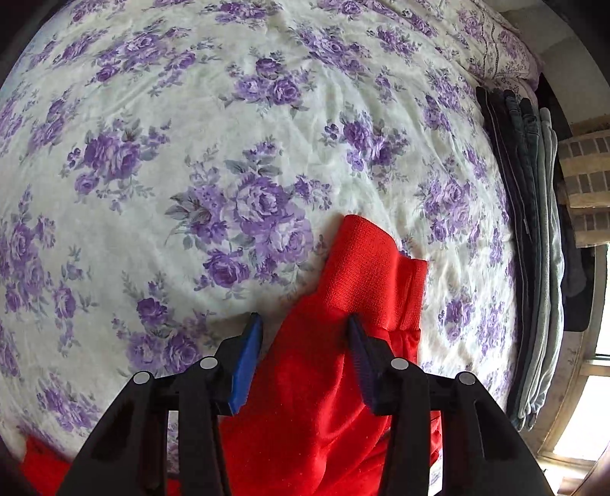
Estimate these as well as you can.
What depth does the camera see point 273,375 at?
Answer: About 10.2 centimetres
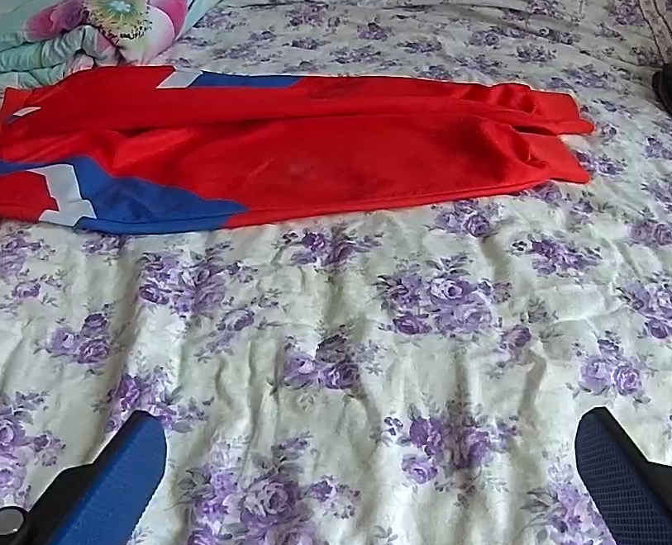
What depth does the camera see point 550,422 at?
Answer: About 23.0 centimetres
